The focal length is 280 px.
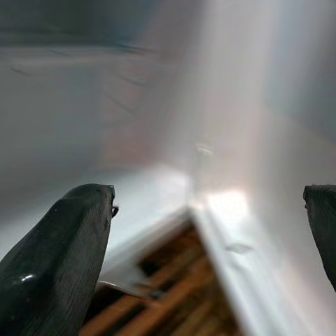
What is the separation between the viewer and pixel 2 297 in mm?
57

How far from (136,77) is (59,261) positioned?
36.6 centimetres

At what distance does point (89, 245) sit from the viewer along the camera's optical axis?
0.076 meters

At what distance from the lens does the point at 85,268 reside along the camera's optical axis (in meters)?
0.074

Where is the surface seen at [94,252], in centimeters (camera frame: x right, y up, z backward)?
(-2.0, -2.3, -8.0)

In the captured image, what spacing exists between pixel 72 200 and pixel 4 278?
0.084 feet

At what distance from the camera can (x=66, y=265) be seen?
0.209 feet

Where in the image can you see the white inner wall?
(259,139)

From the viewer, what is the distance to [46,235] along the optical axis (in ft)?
0.219

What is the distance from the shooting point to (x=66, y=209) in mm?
76

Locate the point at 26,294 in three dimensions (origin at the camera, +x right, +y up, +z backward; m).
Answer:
(-0.027, -0.024, -0.057)

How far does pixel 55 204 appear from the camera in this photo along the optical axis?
0.078 metres

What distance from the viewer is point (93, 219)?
3.16 inches

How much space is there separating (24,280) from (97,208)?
2.9 centimetres
